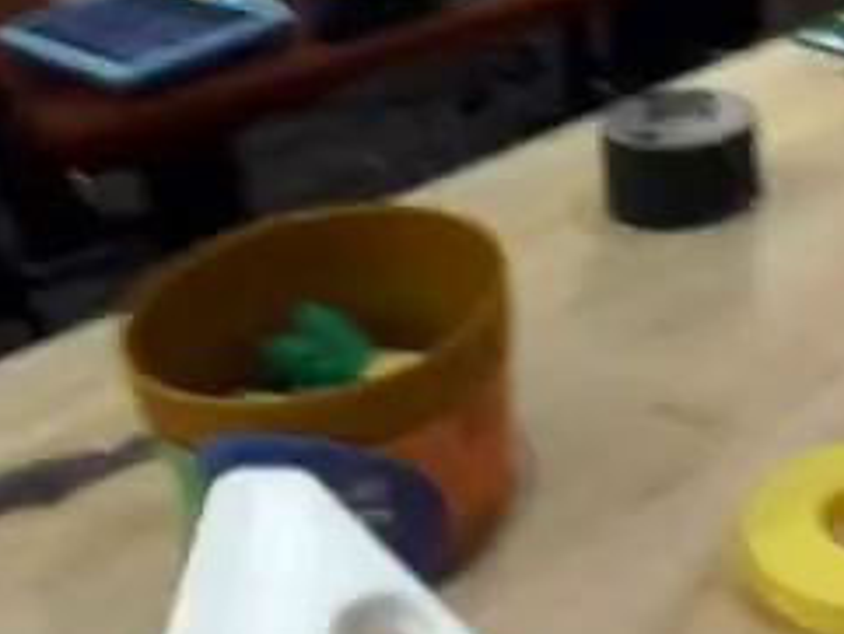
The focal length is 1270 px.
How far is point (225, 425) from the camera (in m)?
0.409
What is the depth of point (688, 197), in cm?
67.3
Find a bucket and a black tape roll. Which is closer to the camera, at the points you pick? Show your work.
Bucket: pixel (393, 264), depth: about 52.0 cm
Black tape roll: pixel (674, 131), depth: about 68.4 cm
Comparison: 52.0 < 68.4
Answer: bucket
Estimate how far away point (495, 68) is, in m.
3.603
